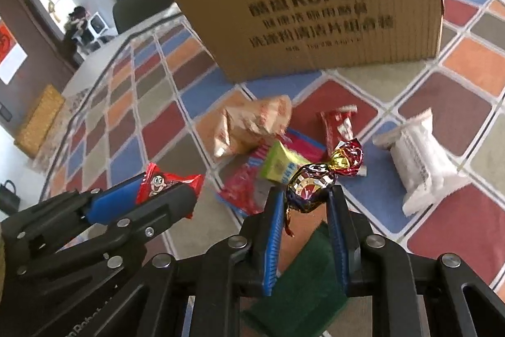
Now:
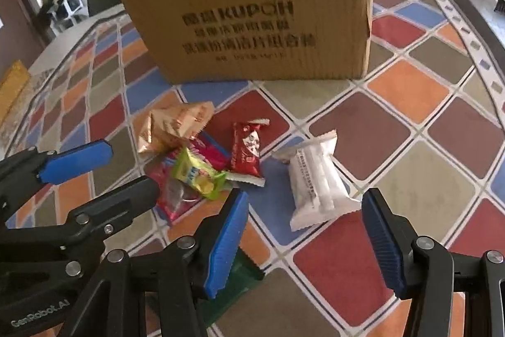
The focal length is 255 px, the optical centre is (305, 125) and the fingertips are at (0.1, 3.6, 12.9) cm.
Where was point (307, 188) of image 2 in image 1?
[418, 169]
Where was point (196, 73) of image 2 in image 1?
[261, 69]
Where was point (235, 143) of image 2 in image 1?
[328, 133]
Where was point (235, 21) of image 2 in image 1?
[309, 7]
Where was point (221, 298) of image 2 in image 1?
[336, 301]
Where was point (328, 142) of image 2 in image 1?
[426, 121]
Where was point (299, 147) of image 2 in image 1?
[400, 129]
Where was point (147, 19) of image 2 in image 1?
[206, 15]
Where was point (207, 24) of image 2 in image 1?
[278, 13]
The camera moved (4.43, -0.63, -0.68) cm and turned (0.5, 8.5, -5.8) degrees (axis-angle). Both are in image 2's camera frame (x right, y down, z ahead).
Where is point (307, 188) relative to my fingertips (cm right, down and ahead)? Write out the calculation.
Same point in image 1: (418, 169)
Lens distortion: too large to triangulate
Depth by eye ~ 16.2 cm
Right of the camera = (x - centre x) * depth / focal length = (307 - 305) * 16.2 / 255 = 0.1 cm
Down from the camera = (y - centre y) * depth / focal length = (188 - 125) * 16.2 / 255 = 4.0 cm
From the fingertips = (right, down, depth) - fingertips = (0.1, 4.0, 16.2) - (0.1, 3.6, 12.9) = (0.0, 0.4, 3.3) cm
Between the fingers? no
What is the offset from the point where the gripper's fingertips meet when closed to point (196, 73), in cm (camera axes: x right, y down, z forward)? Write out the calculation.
Same point in image 1: (261, 69)
Lens distortion: too large to triangulate
Depth by eye ~ 25.9 cm
Right of the camera ~ -12.0 cm
Down from the camera ~ -5.7 cm
From the fingertips = (right, down, depth) - fingertips = (-12.0, -5.7, 25.9) - (0.1, 3.6, 12.9) = (-12.1, -9.3, 13.0) cm
Between the fingers? no
